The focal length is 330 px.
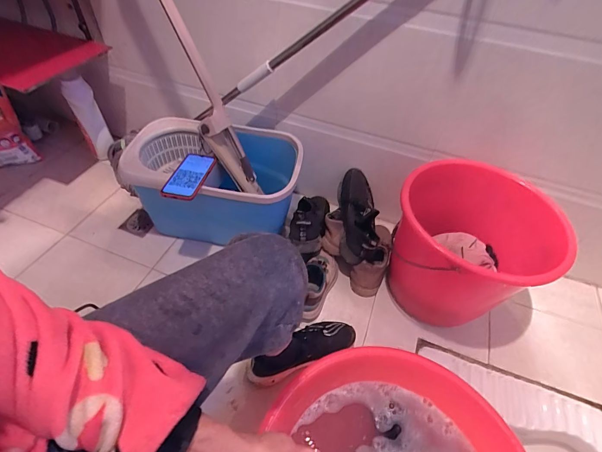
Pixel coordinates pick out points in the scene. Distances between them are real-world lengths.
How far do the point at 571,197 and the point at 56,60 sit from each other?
149.3cm

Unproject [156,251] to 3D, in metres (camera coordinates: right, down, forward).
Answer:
(-0.435, 0.076, 0.990)

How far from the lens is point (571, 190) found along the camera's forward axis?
0.848m

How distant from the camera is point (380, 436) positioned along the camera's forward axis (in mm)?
649

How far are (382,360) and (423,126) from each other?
0.639 m

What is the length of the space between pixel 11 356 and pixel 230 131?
0.723 m

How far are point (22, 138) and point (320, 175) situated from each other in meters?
1.063

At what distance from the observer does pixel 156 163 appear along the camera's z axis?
100.4 cm

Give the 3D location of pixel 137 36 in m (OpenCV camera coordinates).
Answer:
(-0.495, -0.574, 0.998)

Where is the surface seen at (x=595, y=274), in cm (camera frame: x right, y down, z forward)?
(90.4, 14.9, 101.1)

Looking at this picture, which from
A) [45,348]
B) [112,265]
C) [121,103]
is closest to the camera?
[45,348]

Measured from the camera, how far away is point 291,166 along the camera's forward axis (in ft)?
3.271

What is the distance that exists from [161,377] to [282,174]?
0.783 metres

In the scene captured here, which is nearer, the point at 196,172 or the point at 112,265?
the point at 196,172

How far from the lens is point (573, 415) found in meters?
0.782

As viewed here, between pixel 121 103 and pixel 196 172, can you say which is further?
pixel 121 103

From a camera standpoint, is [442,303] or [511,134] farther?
[511,134]

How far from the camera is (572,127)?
77.0 centimetres

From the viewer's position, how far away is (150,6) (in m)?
0.885

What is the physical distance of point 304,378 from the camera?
0.619m

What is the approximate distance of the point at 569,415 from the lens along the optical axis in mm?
783

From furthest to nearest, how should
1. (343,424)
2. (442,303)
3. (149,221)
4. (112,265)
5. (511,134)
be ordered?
1. (149,221)
2. (112,265)
3. (511,134)
4. (442,303)
5. (343,424)

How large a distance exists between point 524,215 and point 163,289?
2.703 feet
